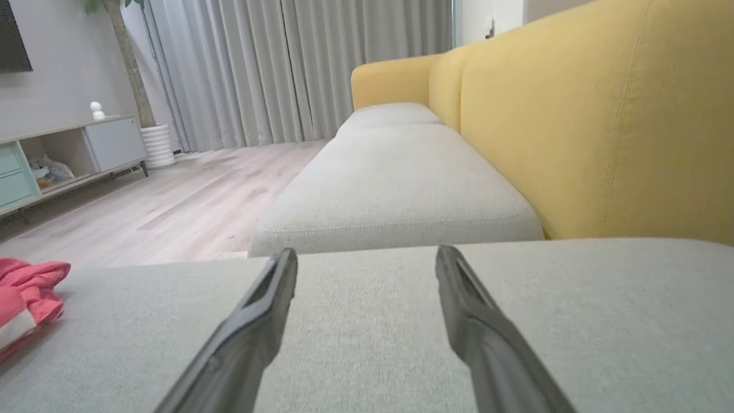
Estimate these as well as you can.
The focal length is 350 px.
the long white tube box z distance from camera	Not found.
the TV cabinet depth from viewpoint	1.82 m.
